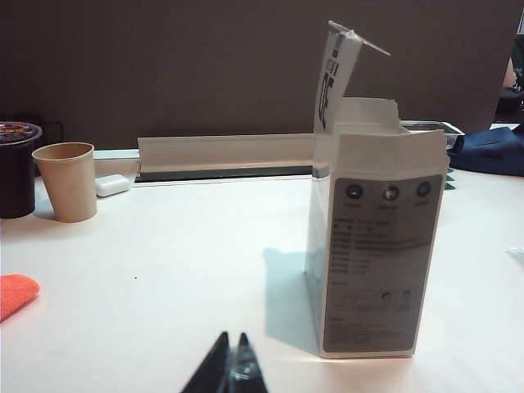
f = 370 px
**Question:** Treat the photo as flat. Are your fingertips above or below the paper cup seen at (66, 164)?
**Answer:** The fingertips appear below the paper cup seen at (66, 164) in the photo.

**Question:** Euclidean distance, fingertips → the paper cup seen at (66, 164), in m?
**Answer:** roughly 0.449 m

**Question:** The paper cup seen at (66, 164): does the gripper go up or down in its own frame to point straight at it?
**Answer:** For pointing at the paper cup seen at (66, 164), the required vertical shift in the gripper frame is down.

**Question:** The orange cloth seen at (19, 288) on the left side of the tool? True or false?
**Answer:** True

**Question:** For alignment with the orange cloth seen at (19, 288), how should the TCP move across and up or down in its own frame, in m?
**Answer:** The sideways and vertical offset from the gripper's axis to the orange cloth seen at (19, 288) is 0.226 m to the left and 0.164 m down.

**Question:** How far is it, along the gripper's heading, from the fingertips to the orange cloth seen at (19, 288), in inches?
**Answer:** The orange cloth seen at (19, 288) is 7.8 in ahead.

